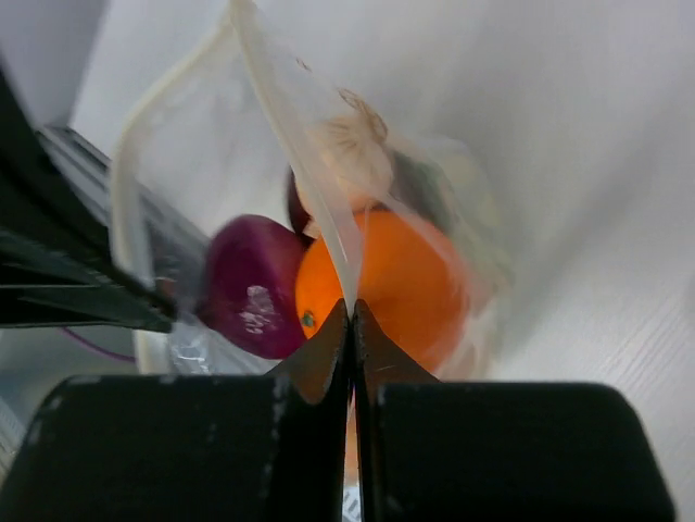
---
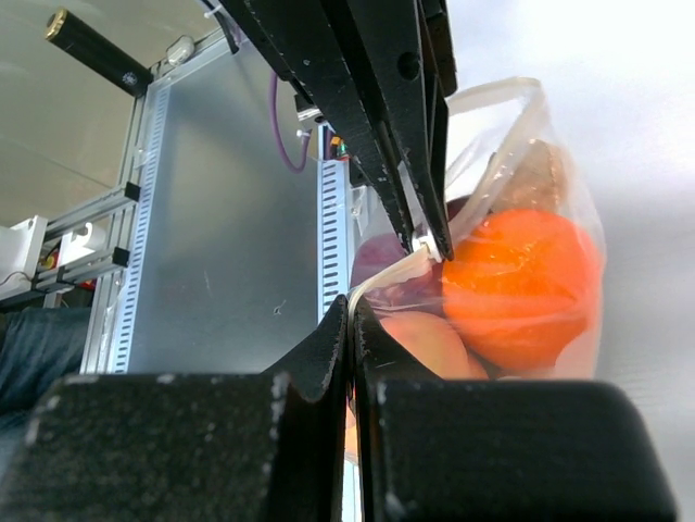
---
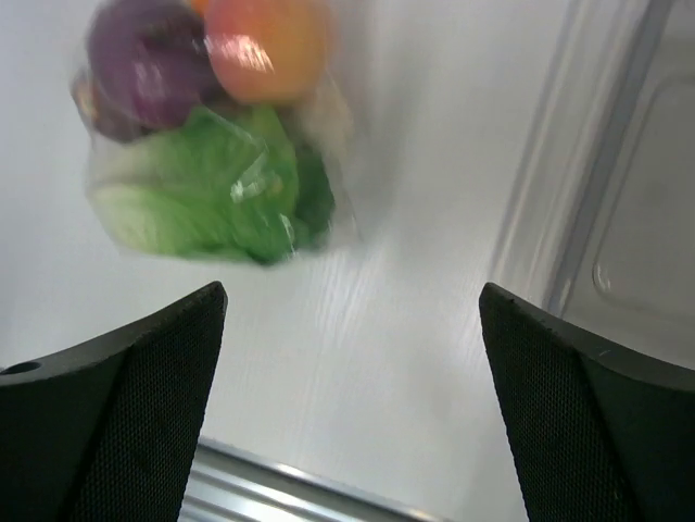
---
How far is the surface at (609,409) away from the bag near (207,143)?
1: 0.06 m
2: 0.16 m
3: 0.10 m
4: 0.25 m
4: 0.25 m
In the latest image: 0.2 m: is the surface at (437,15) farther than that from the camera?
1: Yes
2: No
1: Yes
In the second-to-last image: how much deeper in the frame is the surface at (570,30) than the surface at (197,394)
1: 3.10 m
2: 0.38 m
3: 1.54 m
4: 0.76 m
2: 0.38 m
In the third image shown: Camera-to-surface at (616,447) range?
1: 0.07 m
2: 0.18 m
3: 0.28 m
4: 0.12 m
1: 0.07 m
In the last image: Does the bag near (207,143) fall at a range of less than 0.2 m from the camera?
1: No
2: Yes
1: No
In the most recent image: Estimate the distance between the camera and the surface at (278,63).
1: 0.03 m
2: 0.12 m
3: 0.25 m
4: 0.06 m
3: 0.25 m
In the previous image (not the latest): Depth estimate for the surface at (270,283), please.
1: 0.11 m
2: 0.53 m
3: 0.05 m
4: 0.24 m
2: 0.53 m
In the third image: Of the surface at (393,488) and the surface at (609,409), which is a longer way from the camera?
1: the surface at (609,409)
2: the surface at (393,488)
2: the surface at (393,488)
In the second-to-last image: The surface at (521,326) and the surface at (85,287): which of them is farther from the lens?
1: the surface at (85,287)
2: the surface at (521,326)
1: the surface at (85,287)
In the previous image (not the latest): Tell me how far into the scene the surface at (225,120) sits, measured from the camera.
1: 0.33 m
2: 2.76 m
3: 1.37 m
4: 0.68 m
4: 0.68 m
